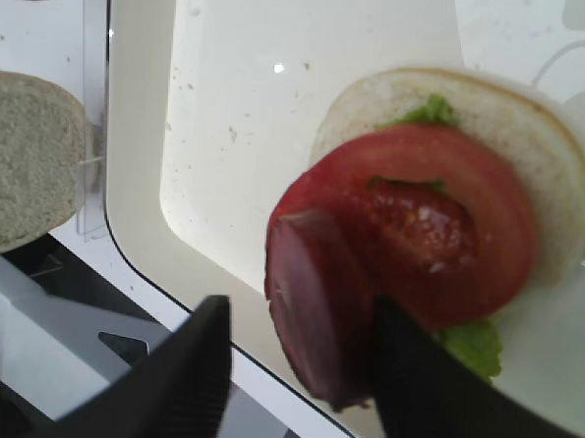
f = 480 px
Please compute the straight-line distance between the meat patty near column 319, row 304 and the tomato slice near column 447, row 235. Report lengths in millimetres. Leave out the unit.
41
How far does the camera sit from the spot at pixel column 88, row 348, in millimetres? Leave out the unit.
371
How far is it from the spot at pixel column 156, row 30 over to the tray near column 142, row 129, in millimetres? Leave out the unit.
43
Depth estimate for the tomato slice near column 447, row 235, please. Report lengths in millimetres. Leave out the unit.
126
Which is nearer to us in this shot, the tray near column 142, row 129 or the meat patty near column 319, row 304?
meat patty
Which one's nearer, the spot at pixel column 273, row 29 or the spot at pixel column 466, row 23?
spot at pixel column 466, row 23
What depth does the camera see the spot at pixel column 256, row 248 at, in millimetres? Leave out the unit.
210
